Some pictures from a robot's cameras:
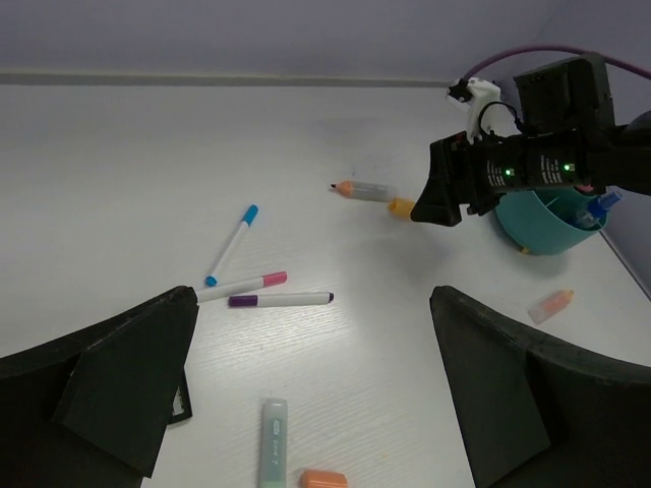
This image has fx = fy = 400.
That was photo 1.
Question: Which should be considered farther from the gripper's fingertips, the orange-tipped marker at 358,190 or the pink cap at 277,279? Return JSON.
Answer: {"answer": "orange-tipped marker"}

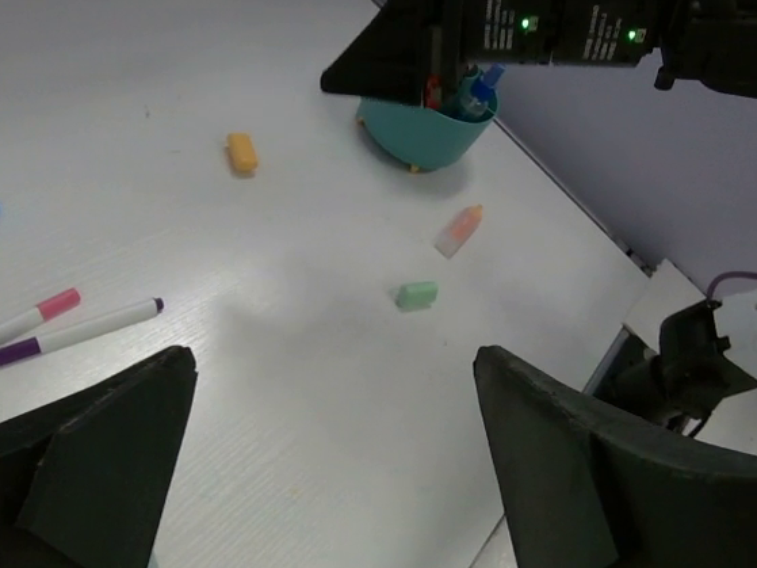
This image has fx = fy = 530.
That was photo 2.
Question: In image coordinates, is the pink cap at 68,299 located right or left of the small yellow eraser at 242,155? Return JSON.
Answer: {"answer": "left"}

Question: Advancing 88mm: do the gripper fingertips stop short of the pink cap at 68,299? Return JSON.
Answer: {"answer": true}

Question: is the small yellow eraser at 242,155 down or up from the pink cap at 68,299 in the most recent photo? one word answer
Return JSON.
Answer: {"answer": "up"}

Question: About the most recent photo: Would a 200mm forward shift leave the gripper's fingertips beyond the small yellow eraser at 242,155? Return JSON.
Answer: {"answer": false}

